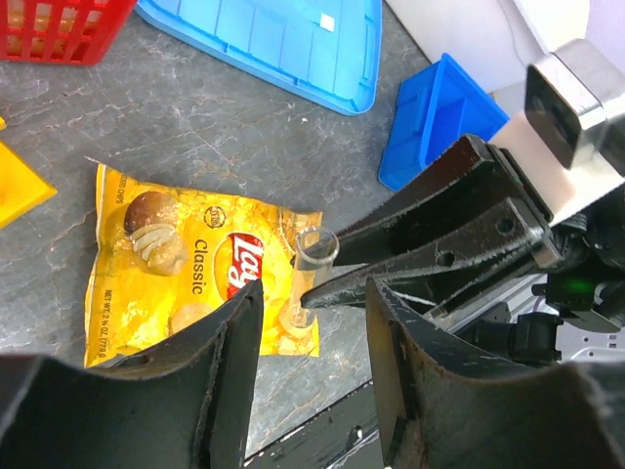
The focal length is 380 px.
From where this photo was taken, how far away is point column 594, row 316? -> 27.2 centimetres or so.
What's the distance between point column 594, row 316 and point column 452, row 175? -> The distance is about 17.0 centimetres.
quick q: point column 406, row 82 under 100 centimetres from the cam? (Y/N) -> Y
